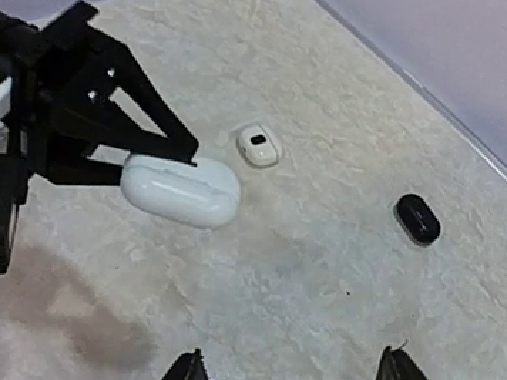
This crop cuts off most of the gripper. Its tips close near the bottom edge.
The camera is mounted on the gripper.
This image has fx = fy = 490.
to reach the charging case at x=200, y=197 do the jaws go right? True or false? False
How far is the charging case at x=200, y=197 beyond where the jaws currently end, along the gripper axis (cm)? Tell me briefly. The charging case at x=200, y=197: 15.1 cm.
